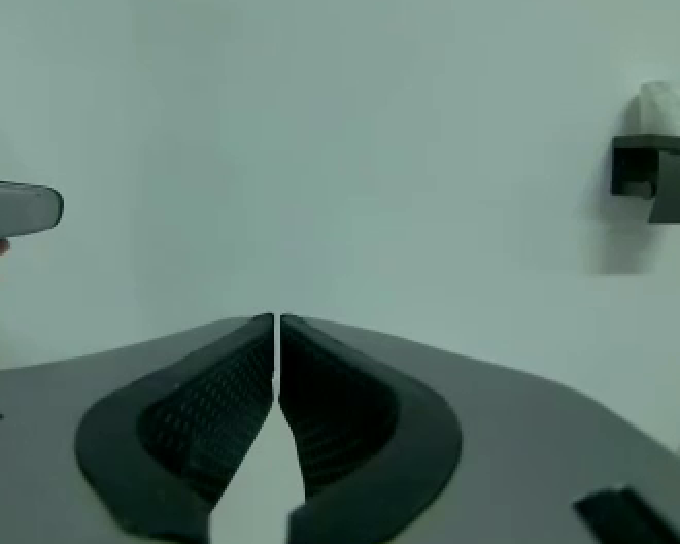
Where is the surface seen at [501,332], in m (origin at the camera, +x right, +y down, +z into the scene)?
(0.315, 0.130, 0.620)

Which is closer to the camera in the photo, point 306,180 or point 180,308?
point 306,180

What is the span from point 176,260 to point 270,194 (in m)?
0.31

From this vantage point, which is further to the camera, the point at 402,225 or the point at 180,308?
the point at 180,308

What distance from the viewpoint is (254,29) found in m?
0.48

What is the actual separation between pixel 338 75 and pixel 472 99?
0.818 ft

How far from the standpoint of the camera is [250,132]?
56.0cm

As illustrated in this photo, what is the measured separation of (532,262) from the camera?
56.4 cm

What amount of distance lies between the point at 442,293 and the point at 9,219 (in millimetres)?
623

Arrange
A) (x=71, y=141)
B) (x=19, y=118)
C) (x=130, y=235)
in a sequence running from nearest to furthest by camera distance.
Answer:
(x=19, y=118)
(x=71, y=141)
(x=130, y=235)

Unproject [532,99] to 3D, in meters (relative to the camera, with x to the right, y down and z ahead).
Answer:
(0.355, -0.273, 0.461)

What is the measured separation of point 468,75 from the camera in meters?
0.46

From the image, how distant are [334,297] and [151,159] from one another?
0.53m

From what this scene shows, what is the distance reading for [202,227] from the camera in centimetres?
65.4

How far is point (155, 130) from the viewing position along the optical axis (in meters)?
0.59

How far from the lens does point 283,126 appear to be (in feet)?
1.79

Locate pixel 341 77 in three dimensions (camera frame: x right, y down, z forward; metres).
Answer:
(0.013, -0.352, 0.497)

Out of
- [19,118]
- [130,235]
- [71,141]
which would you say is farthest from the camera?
[130,235]

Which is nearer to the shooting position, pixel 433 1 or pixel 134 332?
pixel 433 1

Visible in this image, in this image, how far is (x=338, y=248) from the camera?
61.6 cm

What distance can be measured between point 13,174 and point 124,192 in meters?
0.28

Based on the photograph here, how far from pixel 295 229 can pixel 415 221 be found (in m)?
0.23

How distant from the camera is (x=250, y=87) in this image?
526mm
